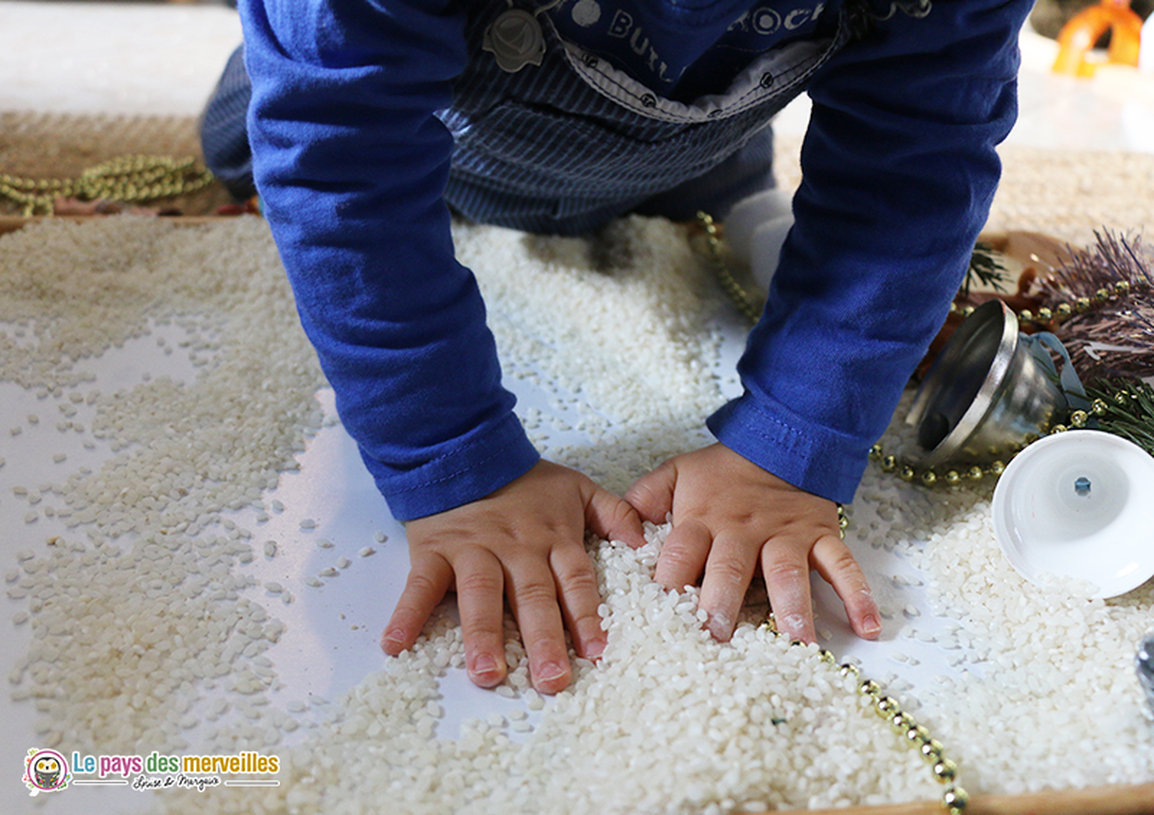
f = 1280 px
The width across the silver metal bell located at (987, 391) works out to 65 millimetres.
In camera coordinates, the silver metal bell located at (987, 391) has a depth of 450 millimetres.
